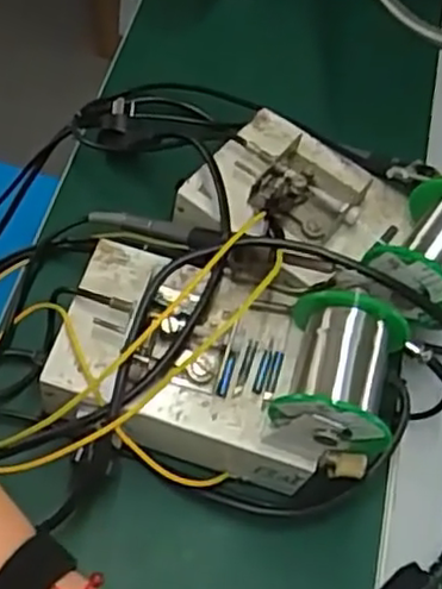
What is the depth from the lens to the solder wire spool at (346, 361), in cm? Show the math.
Edge pixels: (354, 288), (327, 448)
True size across the line of sight ~ 9.7 cm
Size in the image = sqrt((354 - 327)**2 + (448 - 288)**2) = 162 px
Focal length ~ 760 px
Distance from the camera = focal length * true size / size in the image = 760 * 9.7 / 162 = 45.5 cm
